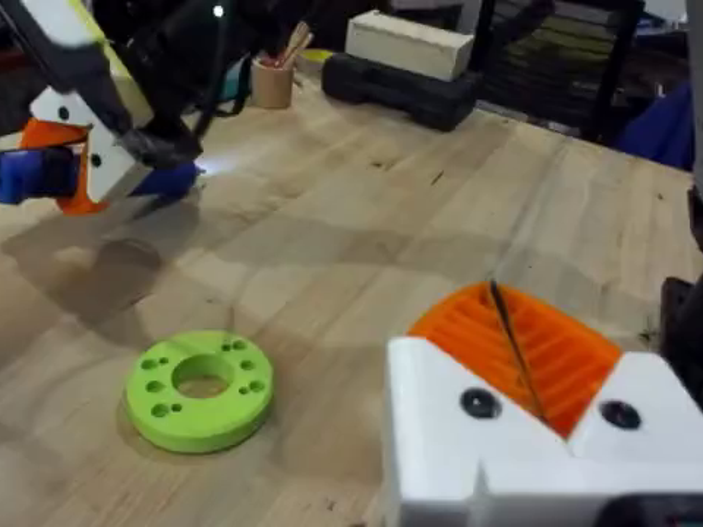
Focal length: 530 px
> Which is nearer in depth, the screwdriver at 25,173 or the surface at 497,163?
screwdriver at 25,173
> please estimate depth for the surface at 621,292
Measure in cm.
52.9
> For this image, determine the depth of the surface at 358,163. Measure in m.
0.696
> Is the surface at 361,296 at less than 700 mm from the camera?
Yes.
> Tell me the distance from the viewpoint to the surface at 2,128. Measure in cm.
226.8
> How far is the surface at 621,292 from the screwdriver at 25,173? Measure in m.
0.538
